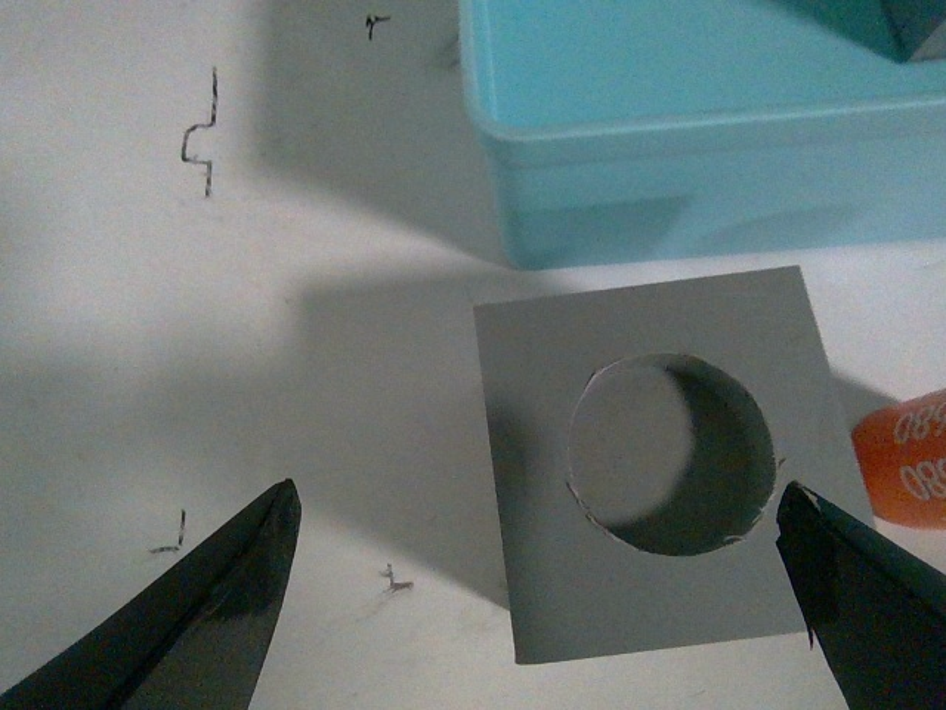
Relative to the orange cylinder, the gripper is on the left.
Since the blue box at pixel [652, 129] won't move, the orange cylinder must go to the left in the image to meet it.
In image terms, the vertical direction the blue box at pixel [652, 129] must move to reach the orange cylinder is down.
